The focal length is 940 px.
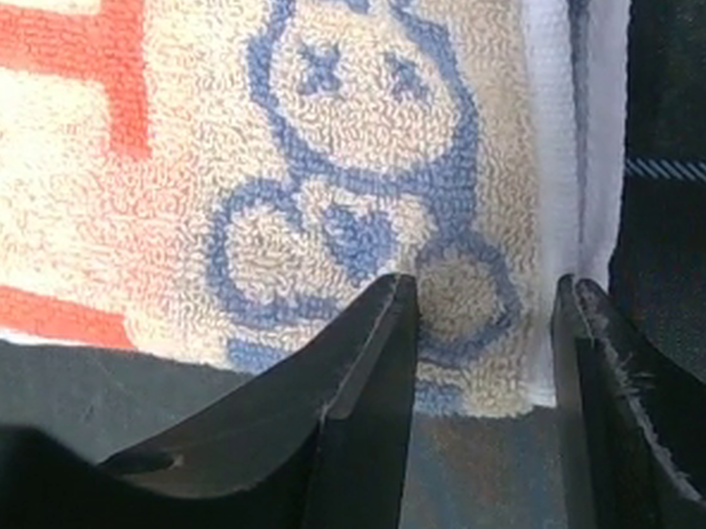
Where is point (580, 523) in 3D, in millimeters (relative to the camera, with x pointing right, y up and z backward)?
(29, -32, -117)

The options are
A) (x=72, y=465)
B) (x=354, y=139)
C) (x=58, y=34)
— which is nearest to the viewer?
(x=72, y=465)

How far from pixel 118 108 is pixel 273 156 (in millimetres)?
32

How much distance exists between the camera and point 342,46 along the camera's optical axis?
0.146 m

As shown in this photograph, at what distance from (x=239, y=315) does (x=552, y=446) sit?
6.1 centimetres

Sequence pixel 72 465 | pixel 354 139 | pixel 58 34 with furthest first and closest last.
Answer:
pixel 58 34, pixel 354 139, pixel 72 465

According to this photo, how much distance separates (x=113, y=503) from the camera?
0.139ft

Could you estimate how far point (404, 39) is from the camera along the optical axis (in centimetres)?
14.1

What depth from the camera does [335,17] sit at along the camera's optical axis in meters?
0.145

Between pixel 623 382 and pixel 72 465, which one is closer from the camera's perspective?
pixel 72 465

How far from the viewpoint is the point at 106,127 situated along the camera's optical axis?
0.172 m

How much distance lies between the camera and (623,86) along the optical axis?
0.140 metres

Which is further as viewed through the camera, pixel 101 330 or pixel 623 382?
pixel 101 330

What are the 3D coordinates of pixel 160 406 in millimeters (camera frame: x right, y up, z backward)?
(-41, -30, -213)

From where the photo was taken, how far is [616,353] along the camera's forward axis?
10.7 centimetres

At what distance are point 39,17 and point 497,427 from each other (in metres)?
0.110

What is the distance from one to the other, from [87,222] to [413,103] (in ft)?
0.217

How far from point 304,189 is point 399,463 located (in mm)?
51

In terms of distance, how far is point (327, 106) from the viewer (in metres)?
0.150

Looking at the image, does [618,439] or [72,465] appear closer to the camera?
[72,465]

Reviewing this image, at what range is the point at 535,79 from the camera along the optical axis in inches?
5.37

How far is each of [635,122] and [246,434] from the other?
8.9 cm

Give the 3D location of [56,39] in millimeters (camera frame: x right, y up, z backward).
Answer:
(-52, 40, -172)
